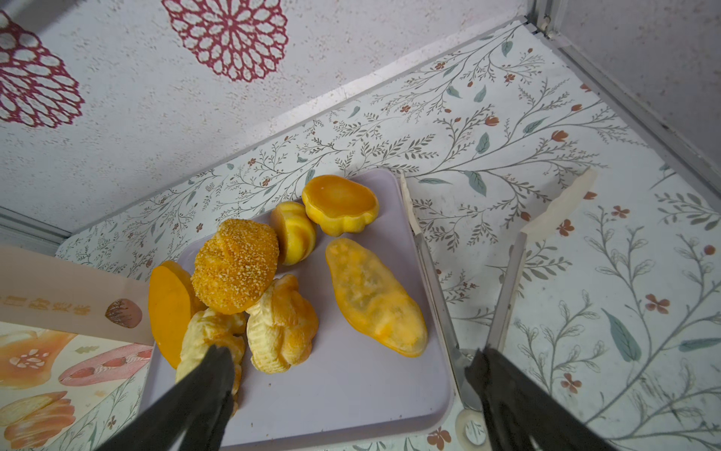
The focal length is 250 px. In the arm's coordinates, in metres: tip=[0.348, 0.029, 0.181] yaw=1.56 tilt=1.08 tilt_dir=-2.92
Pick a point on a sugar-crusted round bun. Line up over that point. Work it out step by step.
Sugar-crusted round bun: pixel (236, 260)
Where the gripper would land: (429, 379)
Offset right in the picture ≈ -0.145 m
Offset up in the picture ≈ 0.088 m
Picture right, in the arm's axes = (cos(yaw), sin(yaw)) = (cos(1.56), sin(1.56)) = (0.011, 1.000)
Picture up, in the arm's axes = (-sin(yaw), cos(yaw)) = (-1.000, 0.011)
Move = offset right * picture right + offset up * picture up = -0.145 * (0.011, 1.000) + 0.088 * (-1.000, 0.011) = (-0.090, -0.144) m
New position = tip + move = (0.348, 0.029) + (-0.090, -0.144) = (0.258, -0.115) m
Length of the move = sqrt((-0.090)^2 + (-0.144)^2) = 0.170 m
Lined up before moving (within 0.02 m)? 0.170 >= 0.02, so no
